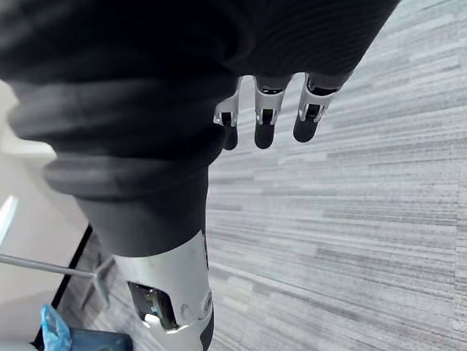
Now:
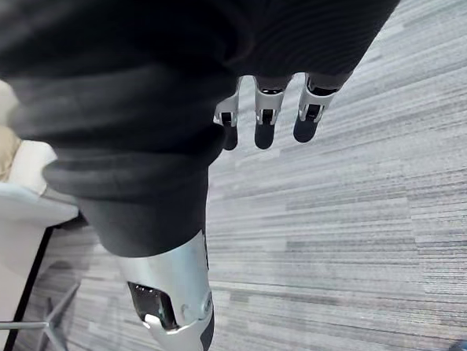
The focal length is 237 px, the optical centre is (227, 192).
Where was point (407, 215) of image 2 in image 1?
[452, 245]
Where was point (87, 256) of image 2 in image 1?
hidden
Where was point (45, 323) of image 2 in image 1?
[94, 275]
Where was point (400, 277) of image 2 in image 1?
[430, 308]
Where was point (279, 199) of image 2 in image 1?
[317, 204]
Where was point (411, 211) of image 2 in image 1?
[458, 242]
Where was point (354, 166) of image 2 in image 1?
[405, 184]
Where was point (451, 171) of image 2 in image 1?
out of view
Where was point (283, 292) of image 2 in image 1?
[305, 295]
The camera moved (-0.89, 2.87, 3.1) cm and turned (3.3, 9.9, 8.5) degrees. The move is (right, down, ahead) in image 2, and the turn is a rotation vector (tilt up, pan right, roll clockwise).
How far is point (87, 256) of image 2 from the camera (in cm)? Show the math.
Same point in image 1: hidden, so can't triangulate
Depth by eye ≈ 139.3 cm
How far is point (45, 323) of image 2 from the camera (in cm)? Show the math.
Same point in image 1: (94, 275)
Lens distortion: small
Without the rotation = (94, 275) rotated by (-3.3, -9.9, -8.5) degrees = (47, 327)
Shift in y = 327 - 323 = 4 px, too small to triangulate
Depth by eye ≈ 121.0 cm
